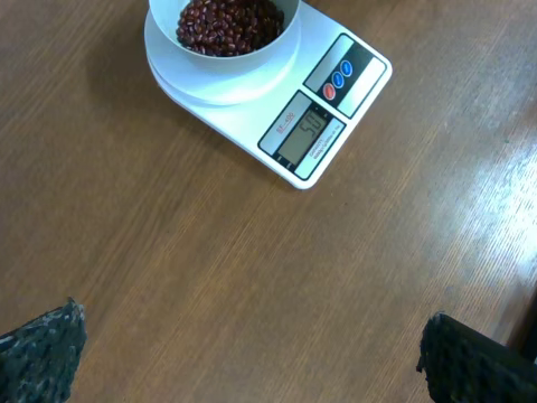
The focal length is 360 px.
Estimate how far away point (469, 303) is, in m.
0.319
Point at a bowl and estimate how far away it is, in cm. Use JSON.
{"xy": [215, 62], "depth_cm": 28.4}
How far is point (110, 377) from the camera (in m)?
0.309
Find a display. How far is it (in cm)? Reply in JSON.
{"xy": [311, 124], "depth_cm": 33.2}
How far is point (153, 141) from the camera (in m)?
0.349
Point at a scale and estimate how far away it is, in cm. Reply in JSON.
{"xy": [286, 108], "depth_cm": 33.1}
